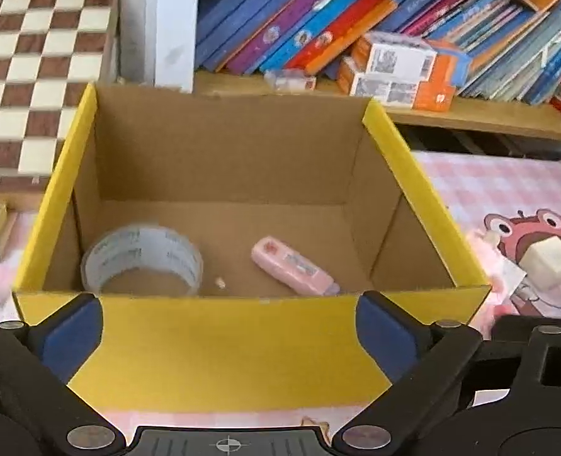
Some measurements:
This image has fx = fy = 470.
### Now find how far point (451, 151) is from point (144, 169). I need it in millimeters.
roughly 531 millimeters

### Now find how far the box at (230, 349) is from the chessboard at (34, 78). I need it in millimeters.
roughly 316 millimeters

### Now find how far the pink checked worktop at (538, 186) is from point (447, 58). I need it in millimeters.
roughly 211 millimeters

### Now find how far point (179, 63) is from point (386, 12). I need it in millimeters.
roughly 256 millimeters

